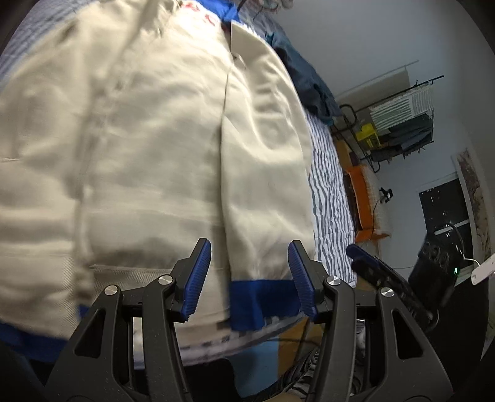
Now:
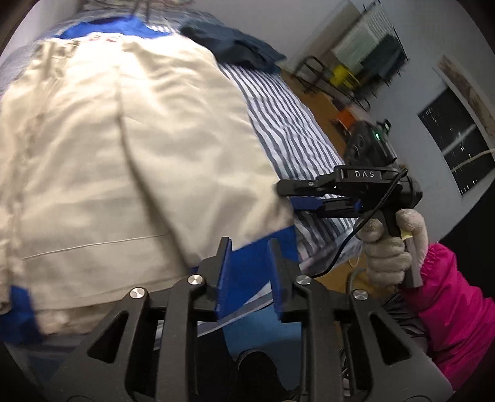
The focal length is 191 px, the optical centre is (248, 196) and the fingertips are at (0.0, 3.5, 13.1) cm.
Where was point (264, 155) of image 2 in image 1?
[312, 211]
